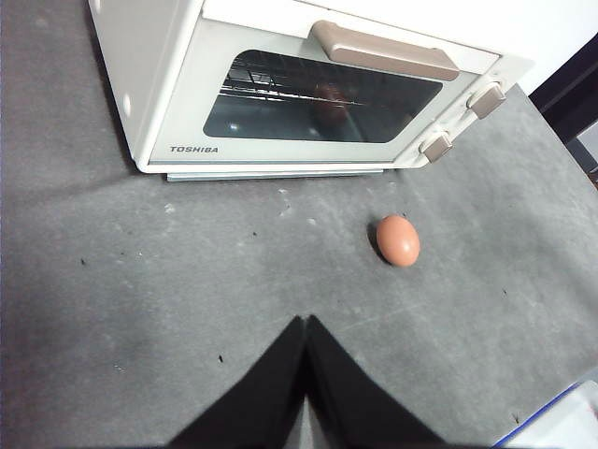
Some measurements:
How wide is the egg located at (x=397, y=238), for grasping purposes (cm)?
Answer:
~4.7 centimeters
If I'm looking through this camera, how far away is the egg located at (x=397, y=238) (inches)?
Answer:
~18.2 inches
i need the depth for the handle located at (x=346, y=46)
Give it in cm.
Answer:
~26.9 centimeters
